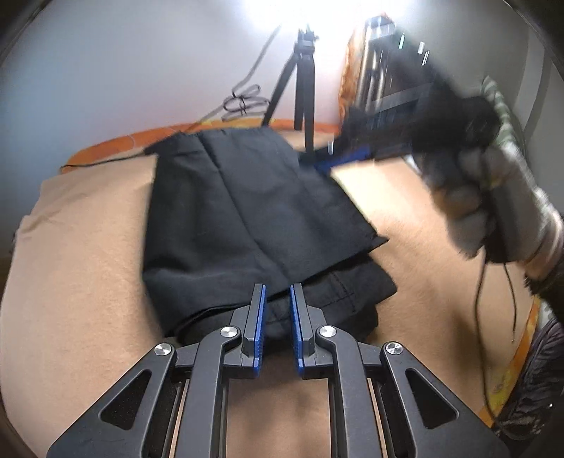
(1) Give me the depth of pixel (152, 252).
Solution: 14.4 cm
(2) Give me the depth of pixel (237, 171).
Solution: 18.9 cm
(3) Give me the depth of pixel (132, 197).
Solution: 21.6 cm
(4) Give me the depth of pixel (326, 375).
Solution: 6.7 cm
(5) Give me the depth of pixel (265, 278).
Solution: 13.9 cm
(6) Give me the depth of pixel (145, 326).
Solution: 13.6 cm
